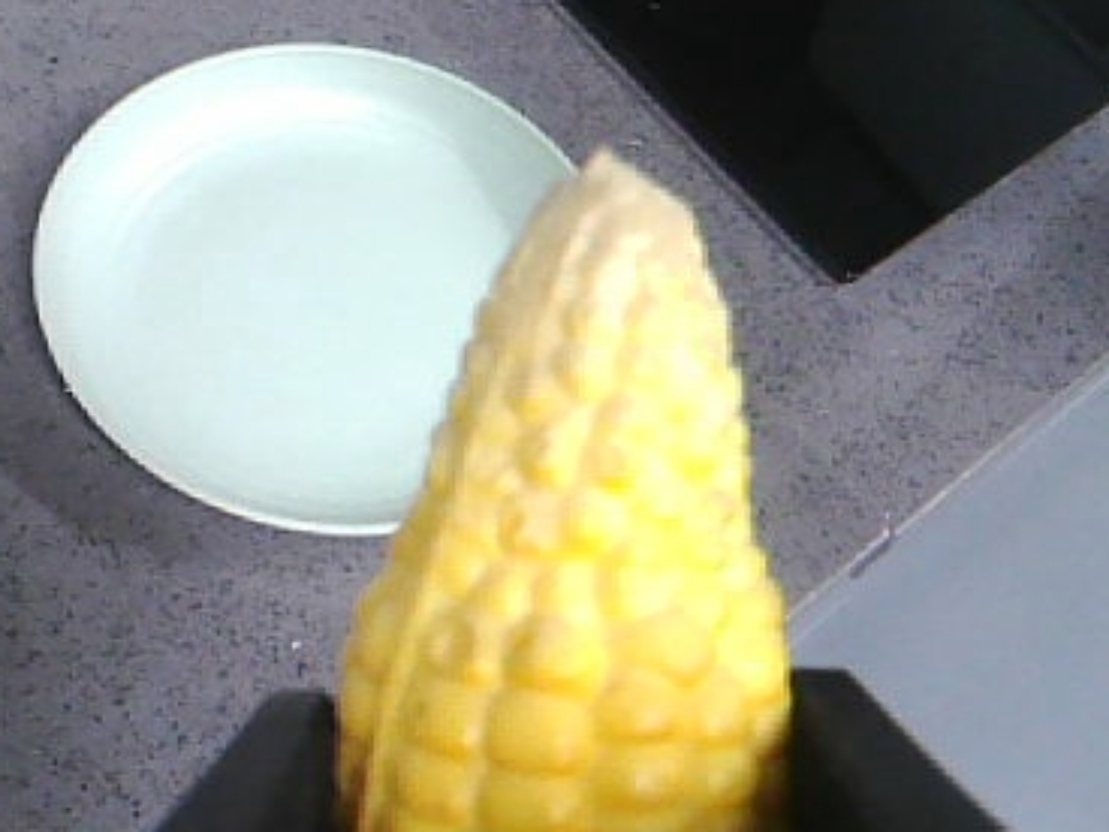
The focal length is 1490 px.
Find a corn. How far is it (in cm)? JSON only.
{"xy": [565, 688], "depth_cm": 9.8}
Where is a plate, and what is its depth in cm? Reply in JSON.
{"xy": [275, 236], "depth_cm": 51.1}
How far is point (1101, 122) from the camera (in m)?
0.641
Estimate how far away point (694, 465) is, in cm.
10.4
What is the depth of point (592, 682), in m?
0.099
